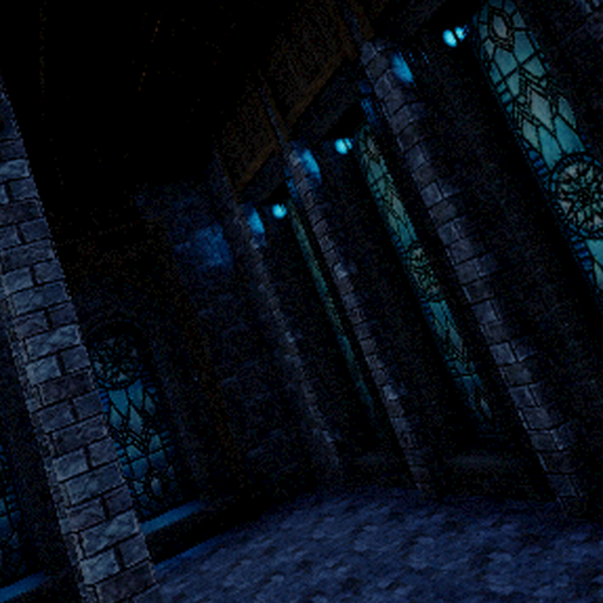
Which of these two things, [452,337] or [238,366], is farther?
[238,366]

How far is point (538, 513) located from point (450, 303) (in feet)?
8.26

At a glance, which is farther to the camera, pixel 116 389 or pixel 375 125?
pixel 116 389

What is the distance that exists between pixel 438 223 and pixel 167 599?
692 cm

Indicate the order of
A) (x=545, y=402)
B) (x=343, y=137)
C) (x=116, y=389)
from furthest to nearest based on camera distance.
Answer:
(x=116, y=389) > (x=343, y=137) > (x=545, y=402)

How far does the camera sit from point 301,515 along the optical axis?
12.5 metres

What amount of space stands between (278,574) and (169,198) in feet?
26.5

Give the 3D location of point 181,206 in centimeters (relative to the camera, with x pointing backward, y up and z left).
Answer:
(-1462, 216, 267)

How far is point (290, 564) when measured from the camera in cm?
997

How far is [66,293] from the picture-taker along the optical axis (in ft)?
19.7

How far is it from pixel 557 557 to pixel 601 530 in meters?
0.58

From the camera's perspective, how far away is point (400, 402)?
1028 centimetres

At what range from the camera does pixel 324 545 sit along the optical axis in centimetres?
1023

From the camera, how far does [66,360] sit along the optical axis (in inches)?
231

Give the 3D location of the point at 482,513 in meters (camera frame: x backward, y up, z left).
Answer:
(-8.93, -2.53, -2.21)

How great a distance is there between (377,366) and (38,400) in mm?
5743

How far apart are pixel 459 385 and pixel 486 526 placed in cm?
188

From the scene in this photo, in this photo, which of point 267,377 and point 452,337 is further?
point 267,377

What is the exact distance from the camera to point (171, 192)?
1459cm

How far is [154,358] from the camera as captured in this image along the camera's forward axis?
13904 mm

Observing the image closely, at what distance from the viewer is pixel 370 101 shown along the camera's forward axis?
873 centimetres

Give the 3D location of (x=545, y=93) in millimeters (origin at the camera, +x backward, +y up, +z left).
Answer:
(-6562, 2100, -2420)

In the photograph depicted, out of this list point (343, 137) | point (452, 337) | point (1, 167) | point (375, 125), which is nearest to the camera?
point (1, 167)
